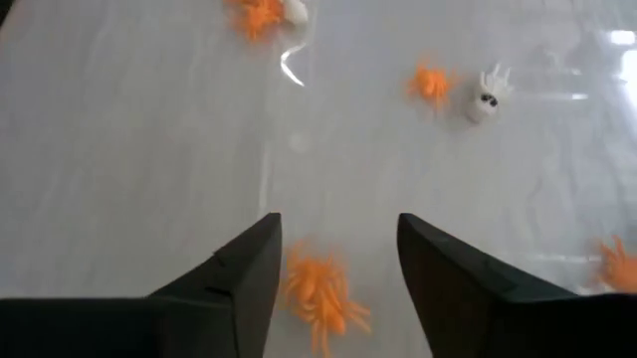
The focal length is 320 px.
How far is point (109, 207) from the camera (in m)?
0.145
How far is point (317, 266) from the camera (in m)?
0.139
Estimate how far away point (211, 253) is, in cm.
14.0
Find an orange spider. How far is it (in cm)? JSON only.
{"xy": [430, 84], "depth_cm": 17.4}
